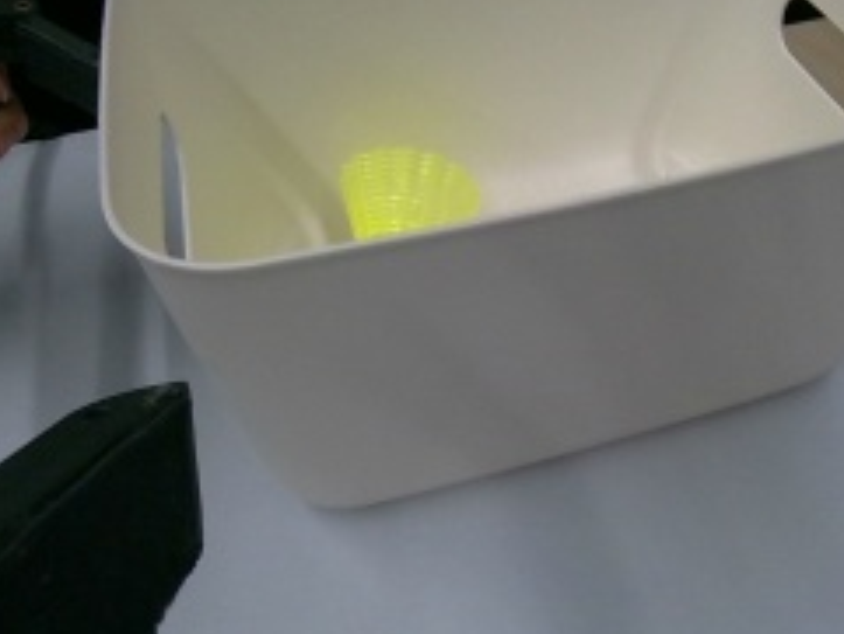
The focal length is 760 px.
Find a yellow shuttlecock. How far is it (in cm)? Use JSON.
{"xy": [407, 190], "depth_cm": 32.7}
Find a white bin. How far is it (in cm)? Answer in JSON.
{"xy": [660, 281], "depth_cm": 21.9}
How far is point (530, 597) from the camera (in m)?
0.27
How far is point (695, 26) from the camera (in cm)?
36.0
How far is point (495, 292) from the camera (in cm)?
20.1
